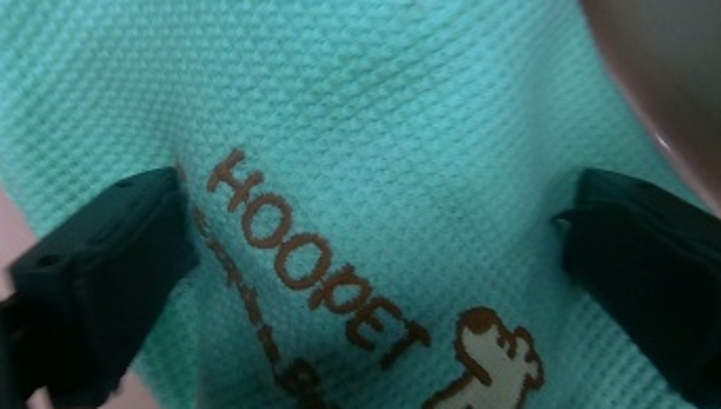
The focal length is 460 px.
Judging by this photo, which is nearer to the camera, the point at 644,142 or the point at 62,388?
the point at 62,388

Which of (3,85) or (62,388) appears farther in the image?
(3,85)

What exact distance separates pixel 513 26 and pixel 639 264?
48 mm

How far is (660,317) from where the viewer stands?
0.077m

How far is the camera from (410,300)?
0.276 feet

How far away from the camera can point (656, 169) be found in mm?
103

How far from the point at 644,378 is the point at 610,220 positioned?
33 millimetres

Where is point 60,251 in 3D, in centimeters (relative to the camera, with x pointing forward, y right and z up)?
(6.6, -4.4, -0.7)

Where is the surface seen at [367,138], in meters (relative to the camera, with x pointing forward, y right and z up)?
(0.082, 0.001, 0.012)

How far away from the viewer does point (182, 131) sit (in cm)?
8.8

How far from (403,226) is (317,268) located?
1.7cm

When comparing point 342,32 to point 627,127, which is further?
point 627,127

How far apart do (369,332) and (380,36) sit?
0.173 feet

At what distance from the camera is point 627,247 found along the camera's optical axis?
8.2 cm

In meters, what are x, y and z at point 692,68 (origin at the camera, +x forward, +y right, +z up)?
(0.117, 0.083, 0.034)

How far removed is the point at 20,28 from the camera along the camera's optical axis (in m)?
0.087

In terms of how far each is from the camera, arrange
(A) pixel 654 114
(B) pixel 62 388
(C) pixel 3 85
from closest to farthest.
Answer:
(B) pixel 62 388, (C) pixel 3 85, (A) pixel 654 114

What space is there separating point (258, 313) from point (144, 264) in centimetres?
2.2

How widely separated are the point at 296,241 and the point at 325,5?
0.137 ft

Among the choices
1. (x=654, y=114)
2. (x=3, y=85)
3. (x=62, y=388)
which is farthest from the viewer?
(x=654, y=114)

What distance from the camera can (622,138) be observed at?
100 millimetres

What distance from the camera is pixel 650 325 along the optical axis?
0.259ft

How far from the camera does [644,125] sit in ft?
0.344
